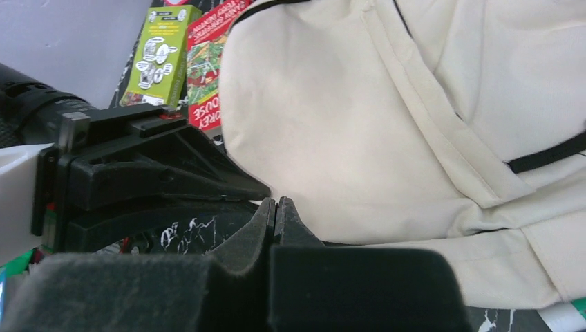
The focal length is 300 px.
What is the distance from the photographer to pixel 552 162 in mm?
211

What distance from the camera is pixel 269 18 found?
337mm

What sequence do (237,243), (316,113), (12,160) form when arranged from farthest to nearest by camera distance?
(316,113) > (12,160) > (237,243)

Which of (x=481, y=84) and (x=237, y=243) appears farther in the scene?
(x=481, y=84)

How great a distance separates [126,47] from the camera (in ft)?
2.25

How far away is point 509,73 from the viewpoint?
0.23 m

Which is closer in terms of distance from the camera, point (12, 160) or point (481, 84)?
point (12, 160)

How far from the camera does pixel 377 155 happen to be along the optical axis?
0.27m

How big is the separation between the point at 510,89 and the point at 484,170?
2.58 inches

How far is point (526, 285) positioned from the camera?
0.700 ft

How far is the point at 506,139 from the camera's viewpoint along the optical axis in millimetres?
224

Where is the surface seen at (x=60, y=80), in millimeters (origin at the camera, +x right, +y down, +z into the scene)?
(-503, -191, 639)

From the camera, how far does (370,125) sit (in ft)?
0.92

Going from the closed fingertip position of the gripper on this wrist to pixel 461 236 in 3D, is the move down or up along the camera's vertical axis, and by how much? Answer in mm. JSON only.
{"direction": "down", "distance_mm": 35}

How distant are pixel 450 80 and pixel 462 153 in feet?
0.21

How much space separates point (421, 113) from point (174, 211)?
21.3 centimetres

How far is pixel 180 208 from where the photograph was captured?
0.630ft

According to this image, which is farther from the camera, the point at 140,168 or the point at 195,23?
the point at 195,23

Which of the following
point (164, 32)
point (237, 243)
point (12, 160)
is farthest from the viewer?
point (164, 32)

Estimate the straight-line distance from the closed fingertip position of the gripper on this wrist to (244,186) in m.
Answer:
0.07

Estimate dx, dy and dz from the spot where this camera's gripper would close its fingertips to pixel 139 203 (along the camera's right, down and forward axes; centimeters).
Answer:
(-8.2, 0.2, 2.4)

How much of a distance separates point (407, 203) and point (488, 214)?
5.8 cm

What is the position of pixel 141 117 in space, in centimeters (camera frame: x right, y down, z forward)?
(-9.7, -3.3, 19.0)

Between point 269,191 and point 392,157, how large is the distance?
0.12 m

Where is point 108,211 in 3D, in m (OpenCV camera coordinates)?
(-0.099, 0.023, 0.159)

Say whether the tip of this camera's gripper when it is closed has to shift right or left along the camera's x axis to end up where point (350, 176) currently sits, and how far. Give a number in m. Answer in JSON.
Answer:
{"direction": "right", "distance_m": 0.060}

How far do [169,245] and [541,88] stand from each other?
504 millimetres
